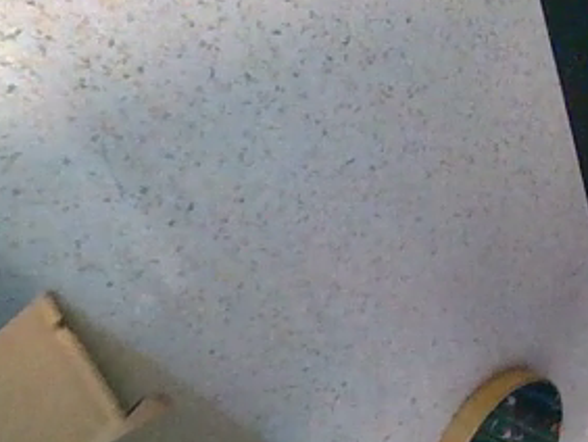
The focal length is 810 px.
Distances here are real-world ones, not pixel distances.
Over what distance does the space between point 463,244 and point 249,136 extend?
0.654 feet

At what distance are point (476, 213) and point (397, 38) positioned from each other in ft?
0.47

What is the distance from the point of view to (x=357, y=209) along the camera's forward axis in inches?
18.08

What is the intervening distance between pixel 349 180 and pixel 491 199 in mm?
137

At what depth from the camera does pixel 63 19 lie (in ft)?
1.07

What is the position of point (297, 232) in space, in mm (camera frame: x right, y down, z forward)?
(2, 7, 433)

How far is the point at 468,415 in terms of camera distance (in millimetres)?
581

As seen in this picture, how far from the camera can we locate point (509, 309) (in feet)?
1.95

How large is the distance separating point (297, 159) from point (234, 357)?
0.11 m

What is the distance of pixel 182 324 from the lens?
39.9cm

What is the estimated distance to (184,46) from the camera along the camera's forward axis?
0.36 meters

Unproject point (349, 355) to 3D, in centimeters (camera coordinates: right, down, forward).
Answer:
(3.4, 8.2, 48.8)

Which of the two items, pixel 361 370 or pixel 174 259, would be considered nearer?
pixel 174 259

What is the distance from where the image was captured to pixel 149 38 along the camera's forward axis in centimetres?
35.1

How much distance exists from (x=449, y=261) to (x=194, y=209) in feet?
0.68

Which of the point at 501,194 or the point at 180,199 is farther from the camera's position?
the point at 501,194

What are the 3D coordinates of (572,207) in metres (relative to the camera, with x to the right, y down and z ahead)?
(0.213, -0.010, 0.616)

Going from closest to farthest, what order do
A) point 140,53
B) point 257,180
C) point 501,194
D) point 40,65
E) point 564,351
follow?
point 40,65
point 140,53
point 257,180
point 501,194
point 564,351

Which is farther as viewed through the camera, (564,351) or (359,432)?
(564,351)

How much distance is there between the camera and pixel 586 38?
0.52m

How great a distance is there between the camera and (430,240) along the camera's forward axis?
0.51m

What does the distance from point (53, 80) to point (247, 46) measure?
9.5cm

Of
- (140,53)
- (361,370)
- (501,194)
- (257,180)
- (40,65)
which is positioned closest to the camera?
(40,65)
